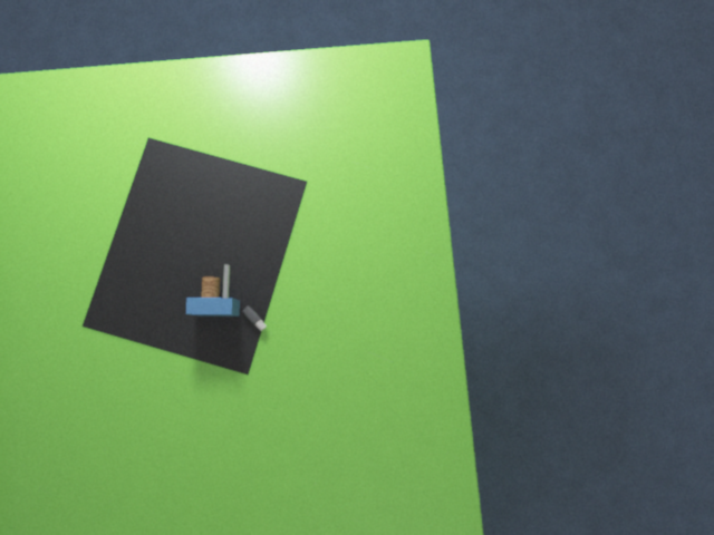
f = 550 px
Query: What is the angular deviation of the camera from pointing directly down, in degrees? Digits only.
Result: 8
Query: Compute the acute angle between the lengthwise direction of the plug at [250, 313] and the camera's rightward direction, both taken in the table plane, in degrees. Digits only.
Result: 46
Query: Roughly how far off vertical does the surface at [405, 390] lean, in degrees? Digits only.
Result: 90
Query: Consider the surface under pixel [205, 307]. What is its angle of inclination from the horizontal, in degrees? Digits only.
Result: 0
